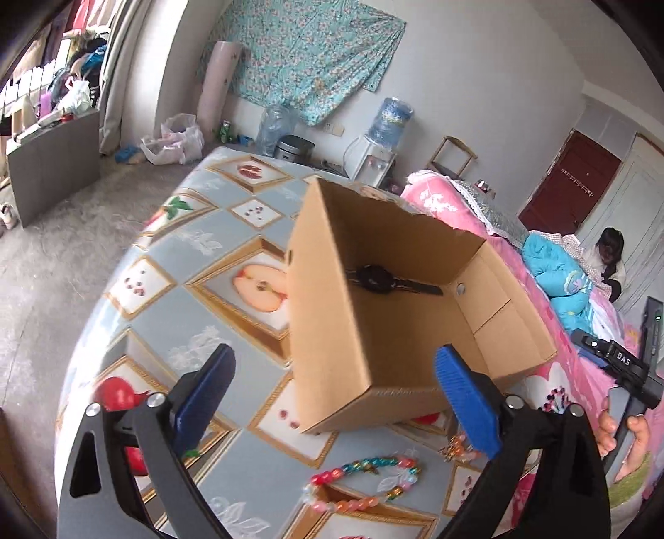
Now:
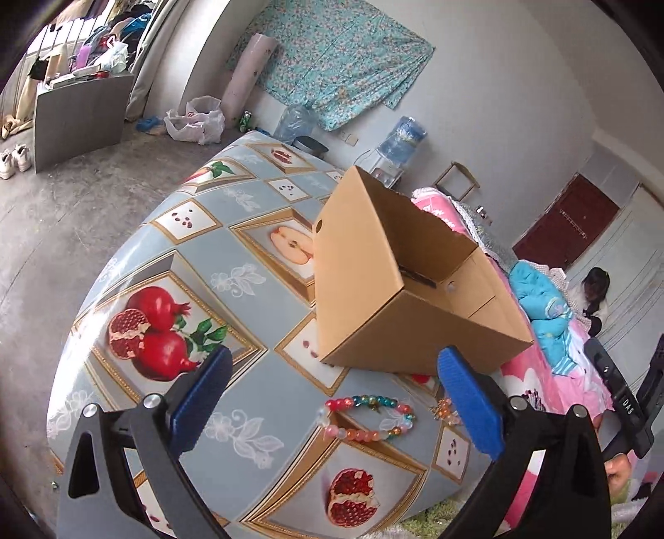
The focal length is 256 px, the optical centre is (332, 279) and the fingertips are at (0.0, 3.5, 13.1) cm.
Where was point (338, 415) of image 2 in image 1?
[327, 487]
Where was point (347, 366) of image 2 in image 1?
[335, 430]
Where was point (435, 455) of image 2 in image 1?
[445, 500]
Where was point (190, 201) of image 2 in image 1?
[142, 259]
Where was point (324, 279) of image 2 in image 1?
[300, 325]
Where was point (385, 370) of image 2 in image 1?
[382, 423]
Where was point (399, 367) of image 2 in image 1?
[400, 416]
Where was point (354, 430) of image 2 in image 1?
[345, 502]
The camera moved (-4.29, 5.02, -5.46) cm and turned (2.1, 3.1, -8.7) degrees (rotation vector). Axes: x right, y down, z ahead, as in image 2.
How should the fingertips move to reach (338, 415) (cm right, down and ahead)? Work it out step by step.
Match in image 1: (327, 487)
Lens distortion: too large to triangulate
Depth by eye ~ 20.3 cm
Right of the camera ~ 0.5 cm
Down from the camera ~ 12.0 cm
Offset = (right, down, depth) - fingertips = (0.5, 12.0, 20.3) - (0.0, 3.5, 13.1) = (0.5, 8.5, 7.2) cm
Between the fingers? no
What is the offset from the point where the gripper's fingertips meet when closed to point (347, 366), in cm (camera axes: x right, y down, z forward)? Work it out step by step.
Match in image 1: (335, 430)
Lens distortion: too large to triangulate
Depth by eye ~ 24.1 cm
Right of the camera ~ 1.5 cm
Down from the camera ~ 8.6 cm
Offset = (right, down, depth) - fingertips = (1.5, 8.6, 24.1) - (0.0, 3.5, 13.1) = (1.5, 5.1, 11.0) cm
Between the fingers? no
